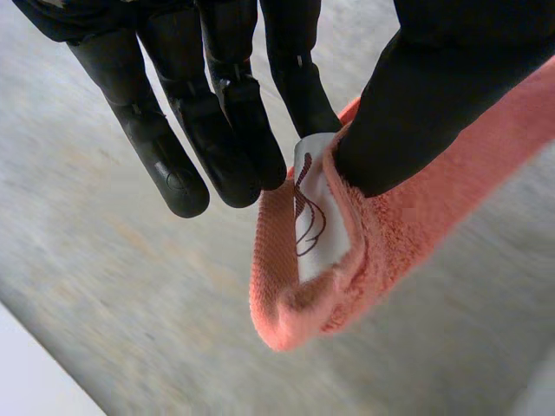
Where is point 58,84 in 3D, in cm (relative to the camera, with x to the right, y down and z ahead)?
(-41.1, -23.7, 63.0)

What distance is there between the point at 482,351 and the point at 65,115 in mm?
790

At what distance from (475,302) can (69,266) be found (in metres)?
0.64

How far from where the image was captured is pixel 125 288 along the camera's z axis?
21.61 inches

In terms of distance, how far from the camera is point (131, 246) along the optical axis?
1.839ft

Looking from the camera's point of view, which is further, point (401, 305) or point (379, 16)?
point (379, 16)

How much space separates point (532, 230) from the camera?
0.51 meters

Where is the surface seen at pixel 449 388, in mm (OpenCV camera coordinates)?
(243, 252, 478)

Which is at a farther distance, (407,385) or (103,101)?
(103,101)

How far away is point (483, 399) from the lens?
1.548 feet

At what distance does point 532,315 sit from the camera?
19.08 inches

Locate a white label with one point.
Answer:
(314, 212)

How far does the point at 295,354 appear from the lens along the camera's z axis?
506 mm

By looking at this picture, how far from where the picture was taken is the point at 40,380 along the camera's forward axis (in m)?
0.52

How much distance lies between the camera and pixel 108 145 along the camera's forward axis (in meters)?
0.60

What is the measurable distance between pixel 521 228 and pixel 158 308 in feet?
1.88

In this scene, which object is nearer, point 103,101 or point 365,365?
point 365,365

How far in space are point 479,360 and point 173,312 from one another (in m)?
0.46
